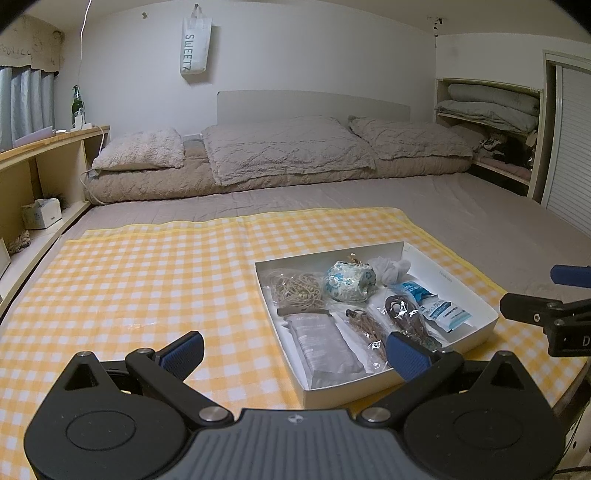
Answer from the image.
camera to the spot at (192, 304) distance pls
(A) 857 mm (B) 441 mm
B
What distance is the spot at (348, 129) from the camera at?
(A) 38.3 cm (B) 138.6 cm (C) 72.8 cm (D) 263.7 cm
B
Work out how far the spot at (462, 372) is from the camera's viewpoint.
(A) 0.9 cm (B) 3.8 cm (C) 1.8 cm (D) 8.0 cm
D
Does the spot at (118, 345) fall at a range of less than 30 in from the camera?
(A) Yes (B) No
A
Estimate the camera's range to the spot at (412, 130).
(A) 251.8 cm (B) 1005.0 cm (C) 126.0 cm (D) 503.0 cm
C
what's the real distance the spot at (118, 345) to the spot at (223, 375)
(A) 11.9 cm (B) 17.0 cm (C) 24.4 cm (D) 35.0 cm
B
